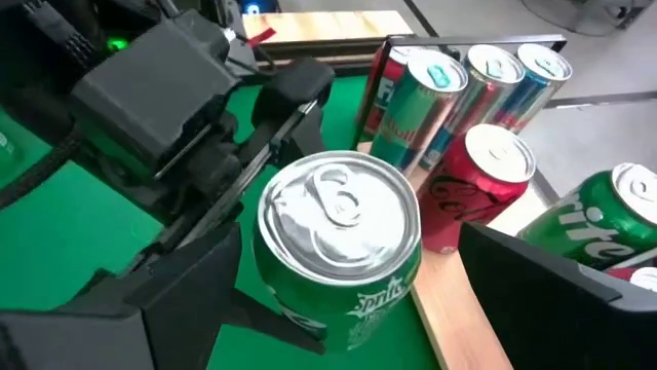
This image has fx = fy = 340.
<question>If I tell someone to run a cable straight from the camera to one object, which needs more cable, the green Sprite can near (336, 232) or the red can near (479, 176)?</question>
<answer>the red can</answer>
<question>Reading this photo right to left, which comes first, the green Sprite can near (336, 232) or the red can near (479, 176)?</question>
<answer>the red can</answer>
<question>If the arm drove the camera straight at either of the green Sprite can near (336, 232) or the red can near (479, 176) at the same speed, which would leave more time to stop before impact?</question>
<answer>the red can</answer>
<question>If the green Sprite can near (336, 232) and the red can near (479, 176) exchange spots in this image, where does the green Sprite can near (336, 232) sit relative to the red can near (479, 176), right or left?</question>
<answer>right</answer>
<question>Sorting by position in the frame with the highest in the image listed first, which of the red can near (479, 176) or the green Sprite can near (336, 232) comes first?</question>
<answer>the red can</answer>
